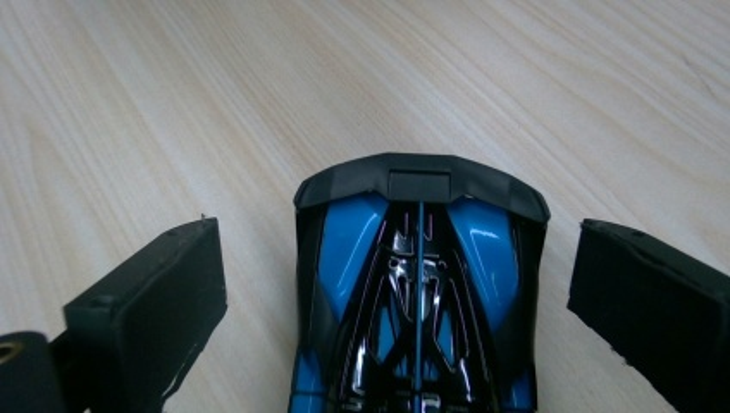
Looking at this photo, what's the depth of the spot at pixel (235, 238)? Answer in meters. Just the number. 0.135
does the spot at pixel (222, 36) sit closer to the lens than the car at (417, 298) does No.
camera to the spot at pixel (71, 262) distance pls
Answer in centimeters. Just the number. 13.4
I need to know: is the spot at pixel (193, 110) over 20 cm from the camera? No.
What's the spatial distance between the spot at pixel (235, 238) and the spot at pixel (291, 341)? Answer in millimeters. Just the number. 42
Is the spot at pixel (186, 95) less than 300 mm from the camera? Yes.
